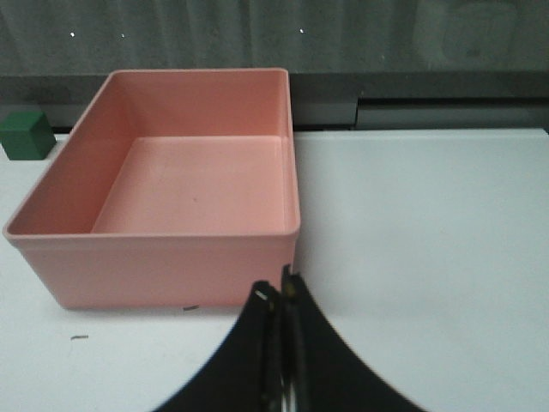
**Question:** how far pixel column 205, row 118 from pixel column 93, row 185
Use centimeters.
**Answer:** 19 cm.

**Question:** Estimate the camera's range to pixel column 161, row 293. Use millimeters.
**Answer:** 385 mm.

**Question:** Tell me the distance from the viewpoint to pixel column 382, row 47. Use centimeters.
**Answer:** 65 cm.

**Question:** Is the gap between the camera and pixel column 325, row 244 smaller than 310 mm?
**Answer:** No.

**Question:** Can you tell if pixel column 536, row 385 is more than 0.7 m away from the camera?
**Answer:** No.

